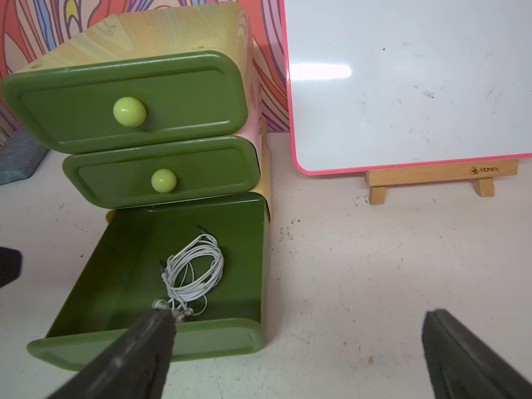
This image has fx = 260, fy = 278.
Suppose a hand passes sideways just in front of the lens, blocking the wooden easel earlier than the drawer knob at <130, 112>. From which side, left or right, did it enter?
right

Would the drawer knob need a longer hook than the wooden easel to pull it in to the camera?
no

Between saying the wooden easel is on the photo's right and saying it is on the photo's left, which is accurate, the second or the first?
the first

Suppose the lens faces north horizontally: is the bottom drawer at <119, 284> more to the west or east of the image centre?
west

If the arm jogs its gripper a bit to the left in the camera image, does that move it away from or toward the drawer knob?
toward

